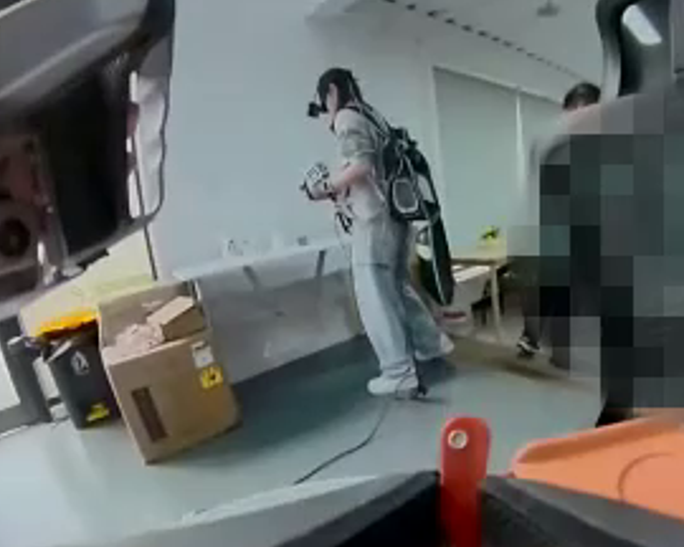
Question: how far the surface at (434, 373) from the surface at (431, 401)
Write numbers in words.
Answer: Thirty-six centimetres

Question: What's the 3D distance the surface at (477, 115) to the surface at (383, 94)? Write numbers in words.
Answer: One hundred thirteen centimetres

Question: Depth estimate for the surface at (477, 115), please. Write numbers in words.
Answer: Three hundred forty-three centimetres

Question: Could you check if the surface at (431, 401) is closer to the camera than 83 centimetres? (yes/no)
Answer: No

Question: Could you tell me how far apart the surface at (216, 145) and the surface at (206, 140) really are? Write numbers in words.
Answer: Seven centimetres

